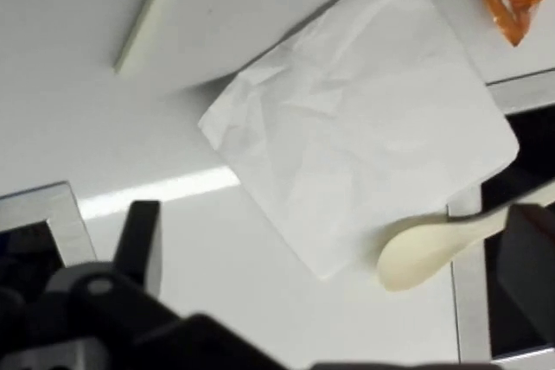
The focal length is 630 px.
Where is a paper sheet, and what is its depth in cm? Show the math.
Pixel: (357, 128)
Endpoints: (260, 205), (464, 53)
Size in the image = √((464 − 260)² + (205 − 53)²) = 254 px
Real size ≈ 12.0 cm
Distance from the camera = focal length × real size / size in the image = 630 × 12.0 / 254 = 29.8 cm
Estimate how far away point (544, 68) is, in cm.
30.4
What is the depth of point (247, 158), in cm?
30.7
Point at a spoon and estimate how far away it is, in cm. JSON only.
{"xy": [418, 251], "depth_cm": 33.4}
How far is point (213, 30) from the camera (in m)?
0.287
